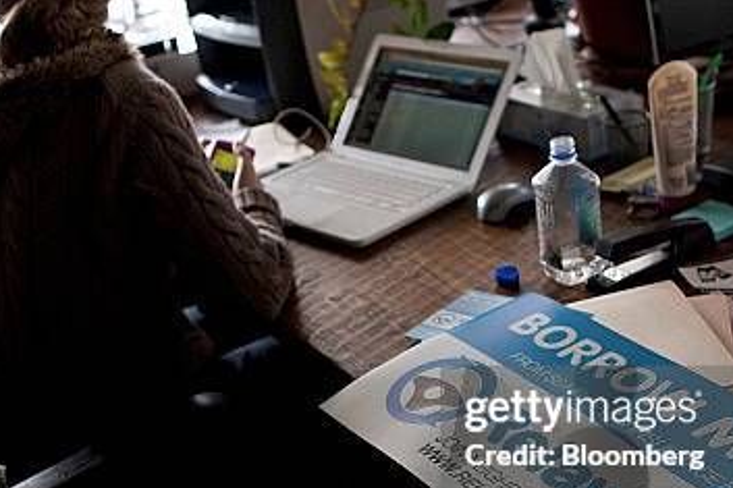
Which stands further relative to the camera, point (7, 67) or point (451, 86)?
point (451, 86)

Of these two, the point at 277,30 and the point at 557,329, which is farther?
the point at 277,30

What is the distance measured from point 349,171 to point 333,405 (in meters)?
0.64

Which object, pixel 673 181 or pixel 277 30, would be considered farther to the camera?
pixel 277 30

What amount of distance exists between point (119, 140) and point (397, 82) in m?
0.53

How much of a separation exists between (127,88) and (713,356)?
766mm

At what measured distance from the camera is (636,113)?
1.64m

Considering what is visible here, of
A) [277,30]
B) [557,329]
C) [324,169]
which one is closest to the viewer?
[557,329]

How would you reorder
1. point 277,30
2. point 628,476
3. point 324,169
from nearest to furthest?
point 628,476
point 324,169
point 277,30

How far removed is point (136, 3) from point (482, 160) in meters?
1.55

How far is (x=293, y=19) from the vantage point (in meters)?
2.02

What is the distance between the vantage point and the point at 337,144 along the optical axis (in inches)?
68.1

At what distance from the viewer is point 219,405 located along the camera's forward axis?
1.36 metres

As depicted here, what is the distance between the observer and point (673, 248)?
1.30m

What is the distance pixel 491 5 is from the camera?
2.46m

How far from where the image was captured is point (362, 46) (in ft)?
6.74

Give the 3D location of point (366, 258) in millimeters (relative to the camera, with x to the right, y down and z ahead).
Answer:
(0, 20, 1445)

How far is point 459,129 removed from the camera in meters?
1.59

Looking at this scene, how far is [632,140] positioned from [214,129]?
0.85m

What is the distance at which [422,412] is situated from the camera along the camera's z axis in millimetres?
1062

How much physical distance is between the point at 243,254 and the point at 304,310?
0.35 ft

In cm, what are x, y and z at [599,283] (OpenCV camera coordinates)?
(28, 5, 127)

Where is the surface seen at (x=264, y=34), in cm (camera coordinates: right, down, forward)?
(-19, -40, 200)
